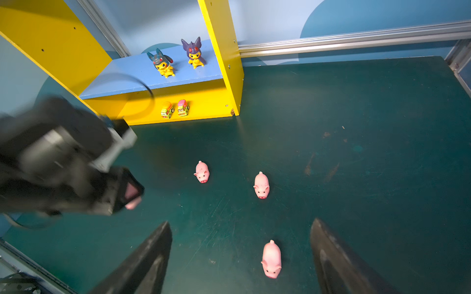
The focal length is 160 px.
Pushing the blue board at [113, 82] to the small pink soft-plastic pig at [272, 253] moves it, in depth from the camera, closer
Left/right direction to push the small pink soft-plastic pig to the blue board at [113, 82]: left.
In this shot, the vertical image direction of the small pink soft-plastic pig with respect to the blue board at [113, 82] is down.
